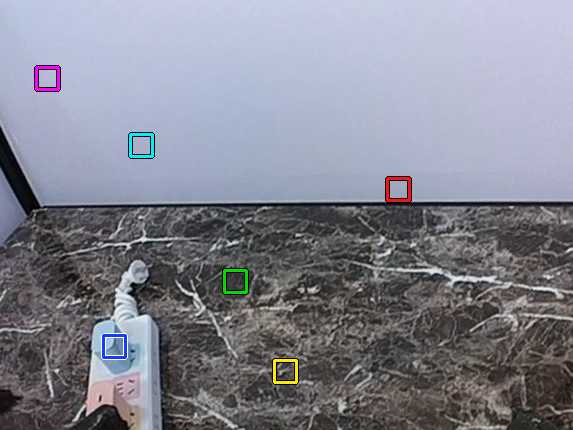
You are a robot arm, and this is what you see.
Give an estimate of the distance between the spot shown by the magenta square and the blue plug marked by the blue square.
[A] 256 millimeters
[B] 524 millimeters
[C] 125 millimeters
B

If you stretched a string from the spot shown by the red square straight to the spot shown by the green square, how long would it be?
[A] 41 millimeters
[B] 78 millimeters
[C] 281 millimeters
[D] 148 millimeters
C

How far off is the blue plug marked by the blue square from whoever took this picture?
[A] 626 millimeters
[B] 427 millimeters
B

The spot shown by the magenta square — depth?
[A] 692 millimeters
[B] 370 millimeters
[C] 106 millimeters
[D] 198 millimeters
A

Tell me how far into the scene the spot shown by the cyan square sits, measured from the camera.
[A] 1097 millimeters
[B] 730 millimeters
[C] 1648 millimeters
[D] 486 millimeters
B

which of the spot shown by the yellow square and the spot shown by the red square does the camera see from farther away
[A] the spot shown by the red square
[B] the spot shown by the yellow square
A

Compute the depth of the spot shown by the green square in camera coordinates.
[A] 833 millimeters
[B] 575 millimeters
B

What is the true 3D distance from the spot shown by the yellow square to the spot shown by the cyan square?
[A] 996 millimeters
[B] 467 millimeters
B

